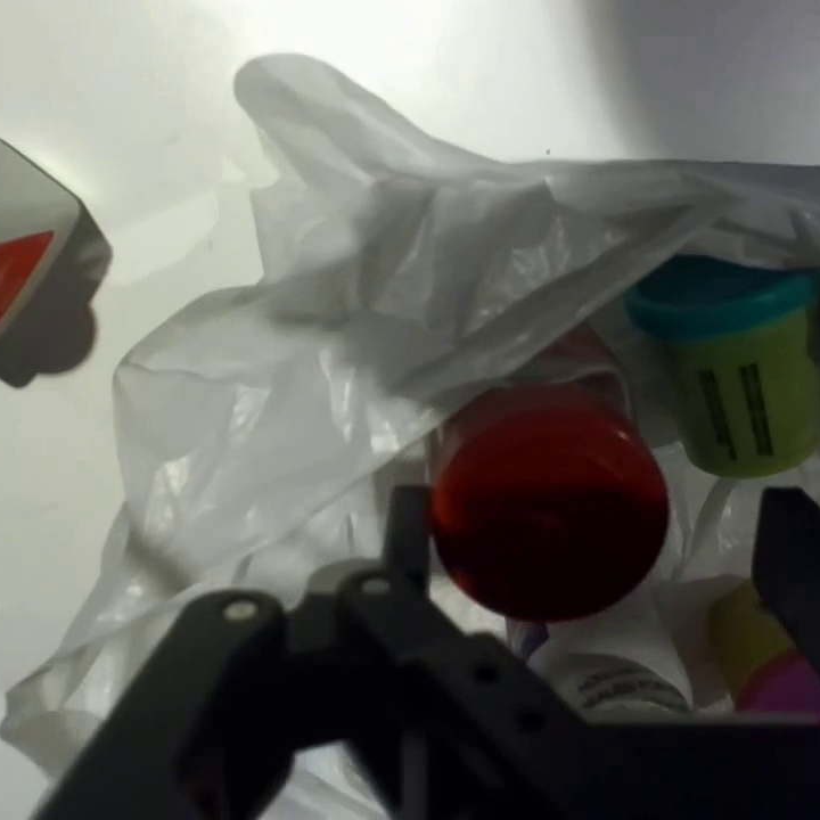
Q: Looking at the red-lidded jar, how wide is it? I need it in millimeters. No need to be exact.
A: 42
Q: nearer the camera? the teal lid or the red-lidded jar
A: red-lidded jar
